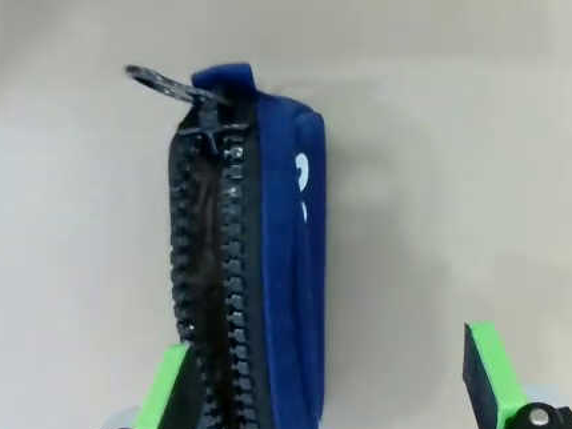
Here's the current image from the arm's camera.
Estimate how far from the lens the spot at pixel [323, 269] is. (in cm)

28.6 cm.

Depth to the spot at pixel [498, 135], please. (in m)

0.273 m.

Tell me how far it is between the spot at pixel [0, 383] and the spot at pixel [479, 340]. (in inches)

15.5 in.

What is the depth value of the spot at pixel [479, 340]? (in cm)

12.3 cm.

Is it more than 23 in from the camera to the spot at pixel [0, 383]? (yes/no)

No.

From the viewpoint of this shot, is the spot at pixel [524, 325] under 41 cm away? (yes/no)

Yes.

